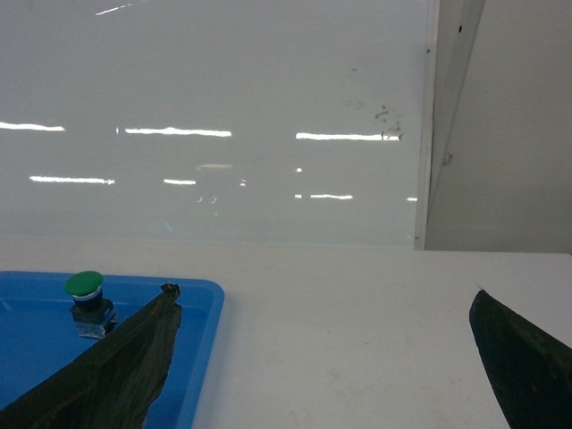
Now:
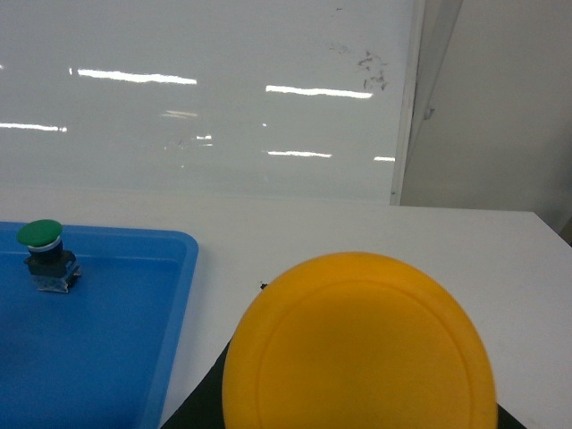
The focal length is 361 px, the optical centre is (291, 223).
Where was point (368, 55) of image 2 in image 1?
[384, 109]
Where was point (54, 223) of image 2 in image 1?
[96, 274]
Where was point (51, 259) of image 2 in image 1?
[92, 307]
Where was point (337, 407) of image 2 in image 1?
out of view
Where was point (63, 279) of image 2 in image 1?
[101, 325]
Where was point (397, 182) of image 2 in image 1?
[420, 227]
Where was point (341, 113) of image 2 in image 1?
[361, 162]
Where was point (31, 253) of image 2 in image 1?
[75, 302]
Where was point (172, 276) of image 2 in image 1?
[199, 323]
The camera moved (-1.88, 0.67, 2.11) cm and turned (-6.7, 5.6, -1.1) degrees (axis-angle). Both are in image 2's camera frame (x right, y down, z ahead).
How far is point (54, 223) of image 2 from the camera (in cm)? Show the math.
Same point in image 1: (96, 274)
Lens distortion: small
Corrected for the turn = (96, 274) rotated by (6.7, -5.6, 1.1) degrees = (49, 229)
Disparity in y = 229 - 223 = 6 px, too small to triangulate
Depth by eye ~ 35.8 cm
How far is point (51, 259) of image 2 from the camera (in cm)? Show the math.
Same point in image 1: (92, 307)
Lens distortion: small
Corrected for the turn = (92, 307) rotated by (6.7, -5.6, 1.1) degrees = (47, 263)
Disparity in x = 47 - 51 = -4 px, too small to triangulate
Depth by eye ~ 35.9 cm
